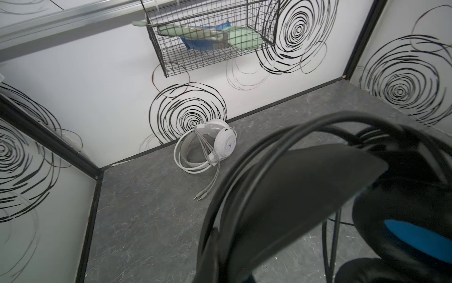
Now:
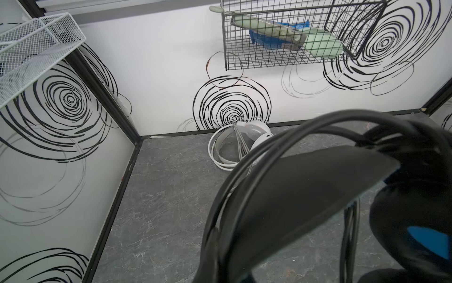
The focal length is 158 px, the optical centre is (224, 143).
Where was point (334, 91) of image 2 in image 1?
[273, 78]
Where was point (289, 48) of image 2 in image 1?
[220, 47]
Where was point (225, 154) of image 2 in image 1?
[193, 159]
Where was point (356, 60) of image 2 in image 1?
[281, 47]
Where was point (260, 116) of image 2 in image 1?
[218, 115]
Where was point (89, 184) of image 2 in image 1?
[46, 235]
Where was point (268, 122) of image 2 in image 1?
[227, 118]
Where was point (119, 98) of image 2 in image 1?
[64, 134]
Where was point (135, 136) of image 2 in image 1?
[94, 169]
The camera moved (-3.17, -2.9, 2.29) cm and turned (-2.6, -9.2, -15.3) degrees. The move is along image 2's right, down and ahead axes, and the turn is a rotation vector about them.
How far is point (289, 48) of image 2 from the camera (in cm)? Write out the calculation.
Match in image 1: (220, 47)
Lens distortion: small, but non-square pixels can throw off triangulation
Depth by eye ≈ 31.7 cm
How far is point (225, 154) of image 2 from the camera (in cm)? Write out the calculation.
Match in image 1: (193, 159)
Lens distortion: small
Corrected for the turn = (193, 159) rotated by (2.6, 9.2, 15.3) degrees = (216, 146)
Parallax in x = 216 - 225 = -9 px, too small to triangulate
Depth by eye ≈ 57.2 cm
